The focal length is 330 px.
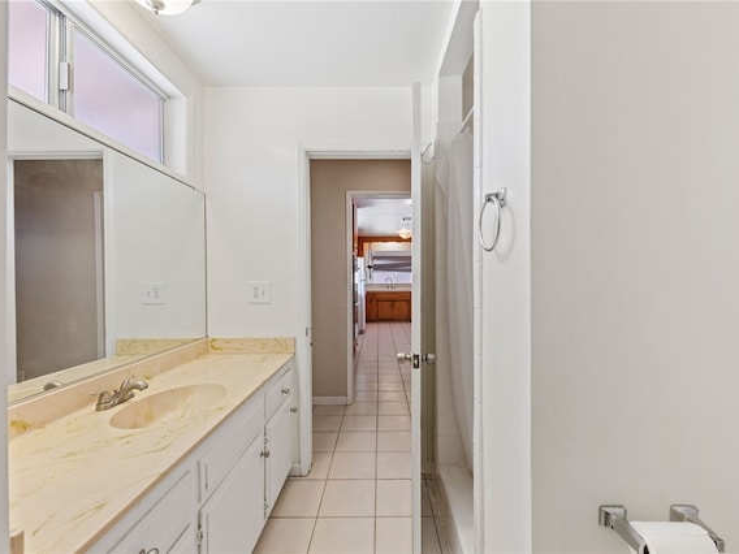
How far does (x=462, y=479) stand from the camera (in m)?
1.70

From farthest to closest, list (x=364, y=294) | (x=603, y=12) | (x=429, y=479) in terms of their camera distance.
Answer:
1. (x=364, y=294)
2. (x=429, y=479)
3. (x=603, y=12)

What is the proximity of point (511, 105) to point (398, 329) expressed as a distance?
7388 mm

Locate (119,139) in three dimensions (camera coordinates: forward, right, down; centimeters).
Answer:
(161, -119, -65)

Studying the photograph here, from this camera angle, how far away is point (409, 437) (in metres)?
2.52

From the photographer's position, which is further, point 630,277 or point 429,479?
point 429,479

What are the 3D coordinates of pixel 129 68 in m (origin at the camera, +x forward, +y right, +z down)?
(1.68, -1.20, -1.04)

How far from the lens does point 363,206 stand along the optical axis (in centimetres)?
547

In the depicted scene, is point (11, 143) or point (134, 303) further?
point (134, 303)

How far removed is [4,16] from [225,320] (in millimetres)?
1840

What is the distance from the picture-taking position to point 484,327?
3.20 ft

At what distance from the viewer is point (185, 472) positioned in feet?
3.22

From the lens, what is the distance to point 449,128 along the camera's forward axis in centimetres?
177

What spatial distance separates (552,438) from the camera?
2.14ft

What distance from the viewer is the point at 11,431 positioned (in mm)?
1060

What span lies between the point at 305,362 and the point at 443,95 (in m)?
1.79

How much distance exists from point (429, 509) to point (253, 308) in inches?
60.7

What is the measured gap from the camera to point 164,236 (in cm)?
182

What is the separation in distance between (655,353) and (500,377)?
325 millimetres

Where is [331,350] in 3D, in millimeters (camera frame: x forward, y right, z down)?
(3286, -376, 730)

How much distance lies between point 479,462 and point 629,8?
1.16 m

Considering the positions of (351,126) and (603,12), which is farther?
(351,126)

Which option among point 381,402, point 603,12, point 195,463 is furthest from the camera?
point 381,402
